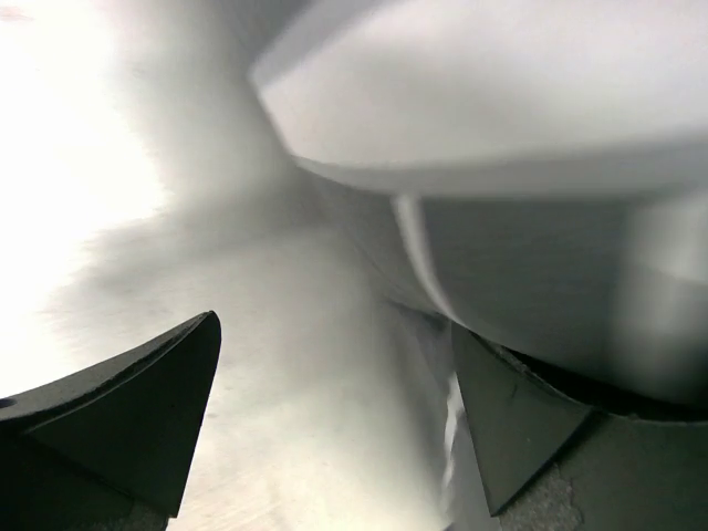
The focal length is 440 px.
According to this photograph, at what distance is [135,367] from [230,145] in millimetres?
199

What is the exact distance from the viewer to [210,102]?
0.26m

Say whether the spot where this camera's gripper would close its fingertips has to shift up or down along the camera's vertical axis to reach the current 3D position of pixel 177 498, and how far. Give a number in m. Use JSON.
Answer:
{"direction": "down", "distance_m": 0.043}

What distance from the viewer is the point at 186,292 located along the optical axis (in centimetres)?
26.2

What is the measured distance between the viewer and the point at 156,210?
0.25m

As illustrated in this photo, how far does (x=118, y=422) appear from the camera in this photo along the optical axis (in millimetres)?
85

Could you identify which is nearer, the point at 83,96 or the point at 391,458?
the point at 83,96

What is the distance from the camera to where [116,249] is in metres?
0.24

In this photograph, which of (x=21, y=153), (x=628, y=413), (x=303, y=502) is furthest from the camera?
(x=303, y=502)

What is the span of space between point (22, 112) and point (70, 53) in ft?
0.13

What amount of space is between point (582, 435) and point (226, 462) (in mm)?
267

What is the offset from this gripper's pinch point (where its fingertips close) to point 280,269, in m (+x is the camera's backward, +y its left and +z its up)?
(-0.139, 0.042, 0.018)

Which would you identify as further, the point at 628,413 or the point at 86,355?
the point at 86,355

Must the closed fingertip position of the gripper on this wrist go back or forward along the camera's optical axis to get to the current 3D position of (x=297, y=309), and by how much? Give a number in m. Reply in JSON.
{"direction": "forward", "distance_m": 0.147}

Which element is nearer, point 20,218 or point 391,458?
point 20,218

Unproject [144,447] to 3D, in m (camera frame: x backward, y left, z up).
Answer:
(-0.095, 0.046, -0.039)

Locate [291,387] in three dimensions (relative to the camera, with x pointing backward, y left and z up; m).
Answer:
(-0.300, 0.041, -0.081)

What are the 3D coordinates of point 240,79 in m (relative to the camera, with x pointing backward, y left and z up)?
(-0.265, 0.068, 0.117)

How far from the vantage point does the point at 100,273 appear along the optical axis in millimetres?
240

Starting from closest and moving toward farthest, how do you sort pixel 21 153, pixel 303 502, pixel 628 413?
pixel 628 413, pixel 21 153, pixel 303 502

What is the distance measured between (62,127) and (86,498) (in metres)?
0.22

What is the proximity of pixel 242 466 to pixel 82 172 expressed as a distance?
0.673 ft

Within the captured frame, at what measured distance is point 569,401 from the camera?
7.4cm

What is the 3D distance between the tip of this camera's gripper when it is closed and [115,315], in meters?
0.16

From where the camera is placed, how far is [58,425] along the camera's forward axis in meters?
0.07

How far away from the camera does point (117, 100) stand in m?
0.24

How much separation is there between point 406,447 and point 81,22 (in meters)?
0.35
